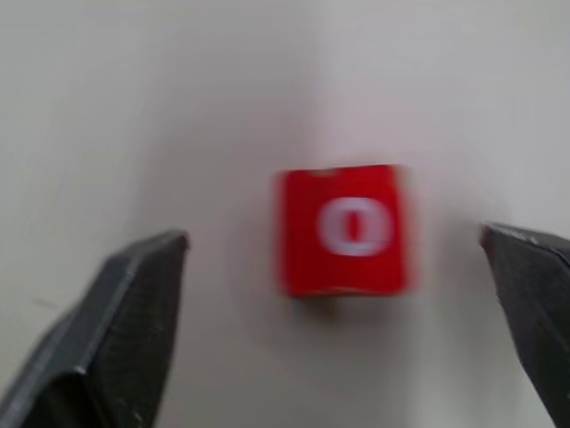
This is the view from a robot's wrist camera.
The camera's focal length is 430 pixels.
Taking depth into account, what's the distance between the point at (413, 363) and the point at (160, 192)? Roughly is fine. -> The actual distance between the point at (413, 363) and the point at (160, 192) is close to 8 centimetres.
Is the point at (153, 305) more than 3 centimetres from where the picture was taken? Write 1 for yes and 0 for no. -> 1
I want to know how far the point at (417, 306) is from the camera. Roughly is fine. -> Looking through the camera, the point at (417, 306) is about 10 centimetres away.
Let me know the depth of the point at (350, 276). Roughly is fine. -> The point at (350, 276) sits 9 centimetres from the camera.
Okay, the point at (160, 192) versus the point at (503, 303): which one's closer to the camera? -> Of the point at (160, 192) and the point at (503, 303), the camera is closer to the point at (503, 303).
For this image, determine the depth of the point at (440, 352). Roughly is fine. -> The picture puts the point at (440, 352) at a depth of 10 centimetres.
